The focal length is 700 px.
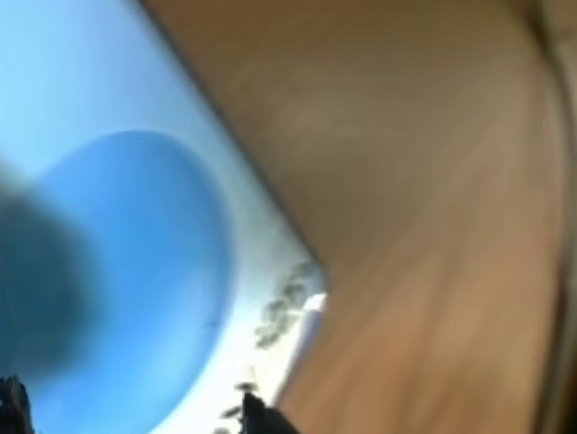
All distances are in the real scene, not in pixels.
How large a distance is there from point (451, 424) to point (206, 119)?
186 mm

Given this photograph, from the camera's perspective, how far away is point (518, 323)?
0.327 m

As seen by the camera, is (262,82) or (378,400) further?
(378,400)

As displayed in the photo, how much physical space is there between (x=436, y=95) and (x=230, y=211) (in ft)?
0.389

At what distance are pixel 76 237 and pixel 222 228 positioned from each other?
0.036 m

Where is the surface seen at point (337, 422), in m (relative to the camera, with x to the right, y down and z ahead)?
(0.012, 0.056, 0.200)

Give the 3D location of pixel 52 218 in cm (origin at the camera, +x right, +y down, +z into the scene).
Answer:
(-3.6, 0.0, 10.2)

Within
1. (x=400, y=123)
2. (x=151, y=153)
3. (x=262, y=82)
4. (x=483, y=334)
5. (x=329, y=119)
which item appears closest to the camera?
(x=151, y=153)

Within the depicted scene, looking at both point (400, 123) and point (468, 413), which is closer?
point (400, 123)

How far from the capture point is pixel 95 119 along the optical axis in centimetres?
10.7

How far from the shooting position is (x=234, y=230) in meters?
0.139

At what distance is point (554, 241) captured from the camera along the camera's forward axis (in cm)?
36.2

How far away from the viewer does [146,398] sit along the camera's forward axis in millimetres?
124

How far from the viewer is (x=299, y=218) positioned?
0.172 metres

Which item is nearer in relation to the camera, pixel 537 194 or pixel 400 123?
pixel 400 123

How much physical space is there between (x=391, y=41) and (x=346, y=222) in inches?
2.12

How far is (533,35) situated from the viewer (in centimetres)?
30.5

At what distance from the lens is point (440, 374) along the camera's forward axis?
0.857 ft

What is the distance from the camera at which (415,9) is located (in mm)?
215

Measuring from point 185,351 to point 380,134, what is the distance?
0.324 feet

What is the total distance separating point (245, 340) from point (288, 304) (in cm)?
1.6

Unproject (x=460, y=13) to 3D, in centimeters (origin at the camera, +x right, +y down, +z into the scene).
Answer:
(5.5, -6.7, 24.4)

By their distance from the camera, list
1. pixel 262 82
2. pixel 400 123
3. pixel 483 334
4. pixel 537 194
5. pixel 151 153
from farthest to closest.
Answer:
1. pixel 537 194
2. pixel 483 334
3. pixel 400 123
4. pixel 262 82
5. pixel 151 153
